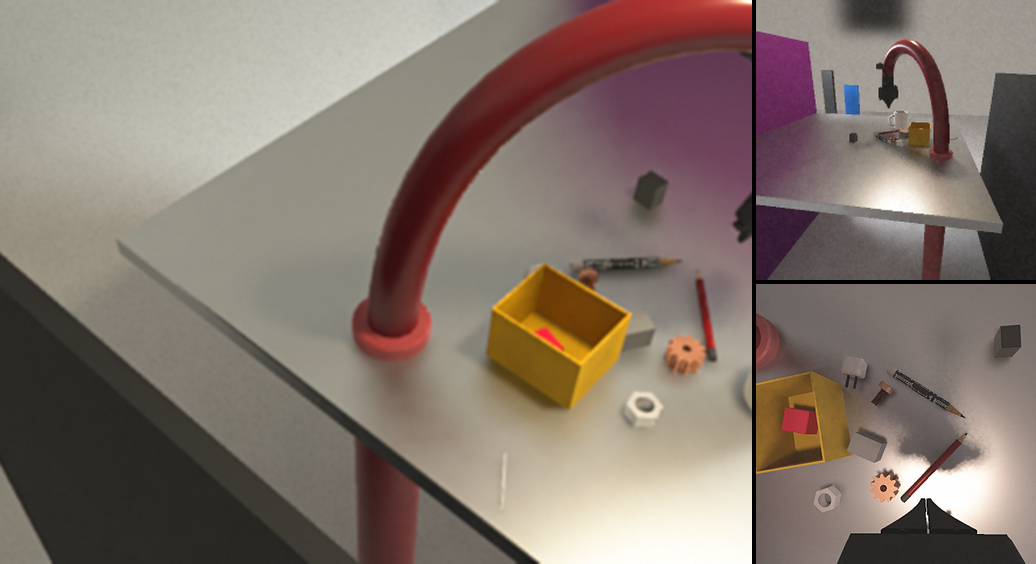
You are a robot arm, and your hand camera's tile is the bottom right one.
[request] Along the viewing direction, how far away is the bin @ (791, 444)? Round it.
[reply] It's about 35 centimetres away.
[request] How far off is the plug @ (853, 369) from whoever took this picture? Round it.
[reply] Close to 31 centimetres.
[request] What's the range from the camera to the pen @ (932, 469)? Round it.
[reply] Maybe 30 centimetres.
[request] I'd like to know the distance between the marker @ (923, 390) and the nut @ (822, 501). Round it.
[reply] approx 23 centimetres
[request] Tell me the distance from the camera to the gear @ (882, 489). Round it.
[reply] The camera is 31 centimetres from the gear @ (882, 489).
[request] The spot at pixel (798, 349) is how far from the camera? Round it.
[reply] Estimated at 36 centimetres.
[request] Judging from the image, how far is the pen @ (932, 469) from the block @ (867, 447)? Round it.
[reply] My estimate is 10 centimetres.
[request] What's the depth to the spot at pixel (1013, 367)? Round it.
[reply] Roughly 29 centimetres from the viewpoint.
